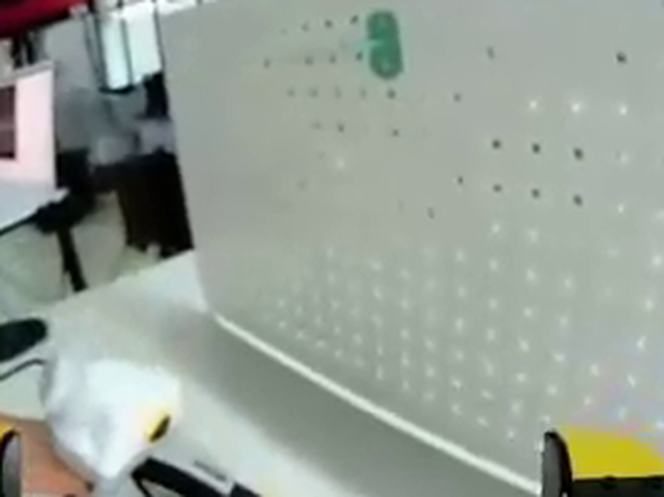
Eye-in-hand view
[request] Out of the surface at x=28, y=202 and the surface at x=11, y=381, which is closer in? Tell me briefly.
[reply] the surface at x=11, y=381
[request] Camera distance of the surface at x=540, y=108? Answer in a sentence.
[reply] The camera is 26.3 centimetres from the surface at x=540, y=108.
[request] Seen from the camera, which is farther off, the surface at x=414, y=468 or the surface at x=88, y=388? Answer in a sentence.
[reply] The surface at x=414, y=468 is more distant.
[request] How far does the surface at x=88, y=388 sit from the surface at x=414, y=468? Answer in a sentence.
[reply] I'd say 26.0 centimetres.
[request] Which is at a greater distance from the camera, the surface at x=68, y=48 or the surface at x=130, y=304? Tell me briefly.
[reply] the surface at x=68, y=48
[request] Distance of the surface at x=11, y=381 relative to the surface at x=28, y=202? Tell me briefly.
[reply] Straight line: 41.0 centimetres.
